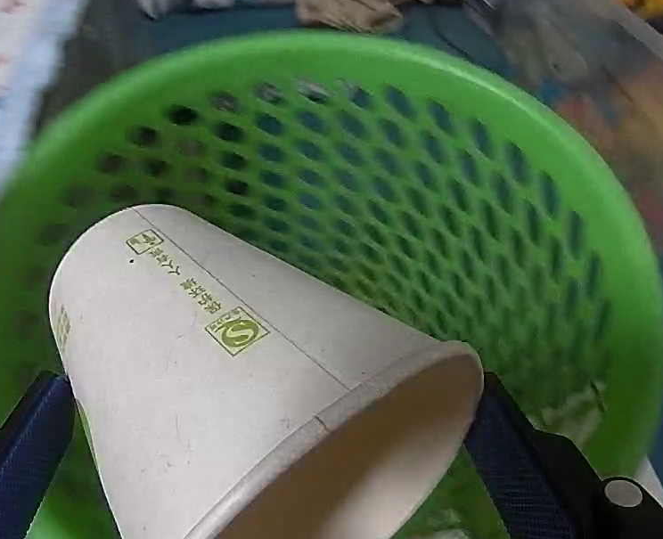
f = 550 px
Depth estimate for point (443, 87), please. 26.0 cm
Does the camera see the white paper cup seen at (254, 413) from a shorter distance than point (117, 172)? yes
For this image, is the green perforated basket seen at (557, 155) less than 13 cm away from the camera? no
